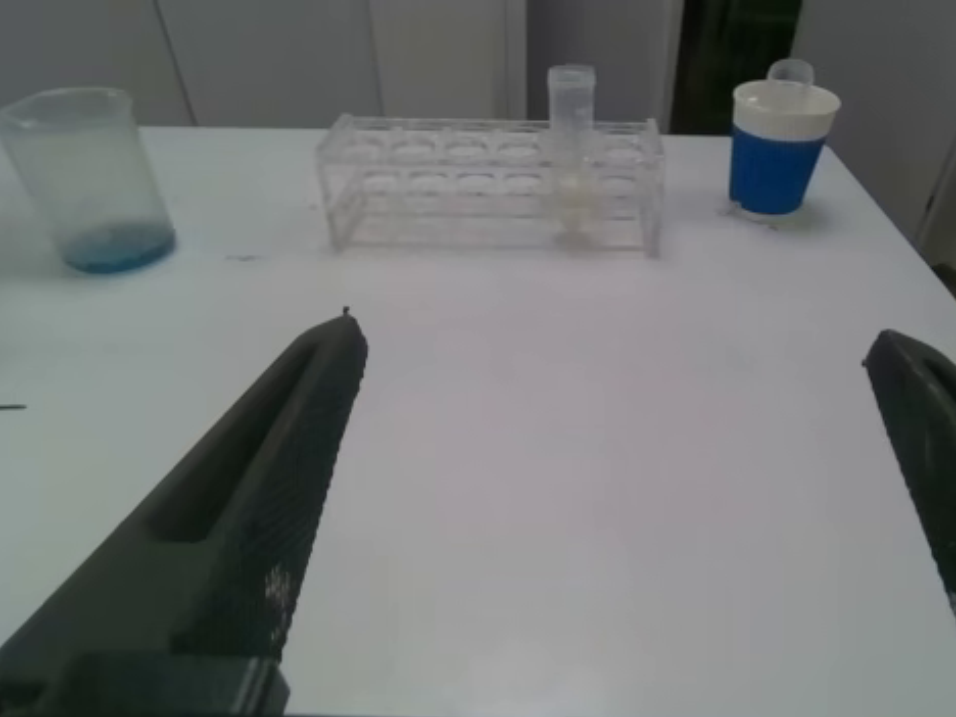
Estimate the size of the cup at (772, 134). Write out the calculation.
Physical size ≈ 11.4 cm
Edge pixels: (744, 209), (801, 62)
Size in pixels = sqrt((801 - 744)^2 + (209 - 62)^2) = 158 px
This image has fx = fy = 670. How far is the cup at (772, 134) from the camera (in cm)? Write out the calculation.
Distance from the camera = focal length * physical size / size in pixels = 670 * 11.4 / 158 = 48.3 cm
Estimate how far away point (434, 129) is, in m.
0.50
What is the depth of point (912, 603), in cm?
27.2
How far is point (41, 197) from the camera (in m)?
0.42
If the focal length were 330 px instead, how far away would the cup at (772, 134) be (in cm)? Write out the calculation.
Distance from the camera = focal length * physical size / size in pixels = 330 * 11.4 / 158 = 23.8 cm
